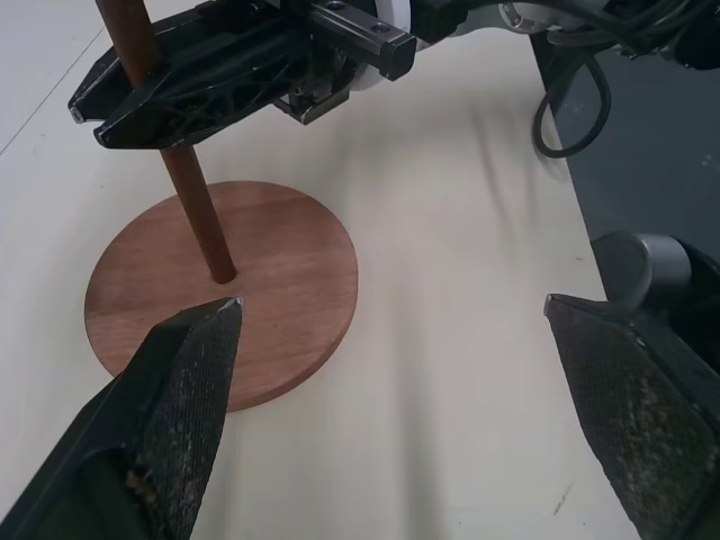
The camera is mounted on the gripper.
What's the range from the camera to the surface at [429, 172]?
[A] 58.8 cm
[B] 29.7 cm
[B]

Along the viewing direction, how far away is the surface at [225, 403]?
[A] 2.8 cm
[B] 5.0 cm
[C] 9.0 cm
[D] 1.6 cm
[C]

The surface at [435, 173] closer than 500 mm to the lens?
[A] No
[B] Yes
[B]

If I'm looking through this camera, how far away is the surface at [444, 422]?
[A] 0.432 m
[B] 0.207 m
[B]

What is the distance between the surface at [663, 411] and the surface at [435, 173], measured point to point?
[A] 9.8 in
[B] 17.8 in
[A]

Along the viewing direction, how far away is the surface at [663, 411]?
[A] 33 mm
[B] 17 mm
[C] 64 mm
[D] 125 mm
[C]

